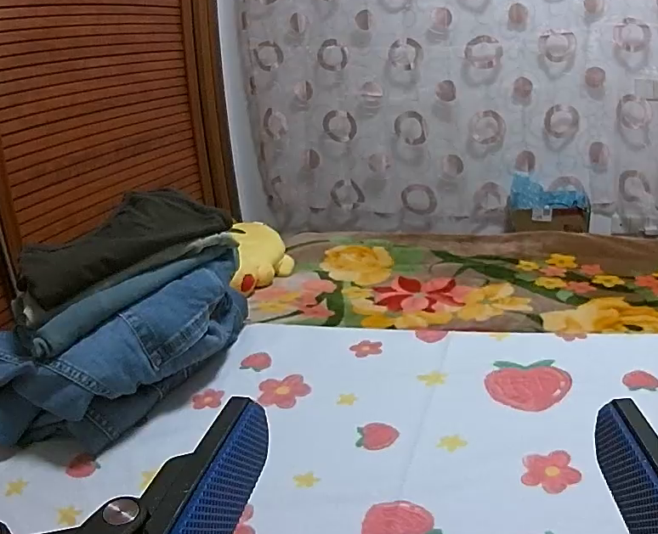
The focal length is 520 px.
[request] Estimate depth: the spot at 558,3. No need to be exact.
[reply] 175 cm.
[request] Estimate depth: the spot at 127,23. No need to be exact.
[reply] 108 cm.
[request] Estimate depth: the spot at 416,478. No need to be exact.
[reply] 35 cm.
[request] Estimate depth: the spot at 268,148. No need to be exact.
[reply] 240 cm.
